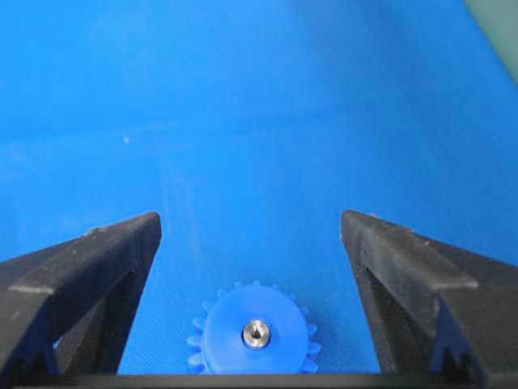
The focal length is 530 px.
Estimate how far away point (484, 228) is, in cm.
32.6
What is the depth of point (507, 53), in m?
0.397
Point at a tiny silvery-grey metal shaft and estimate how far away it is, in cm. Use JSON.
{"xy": [256, 332], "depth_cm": 23.8}
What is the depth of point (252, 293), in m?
0.249
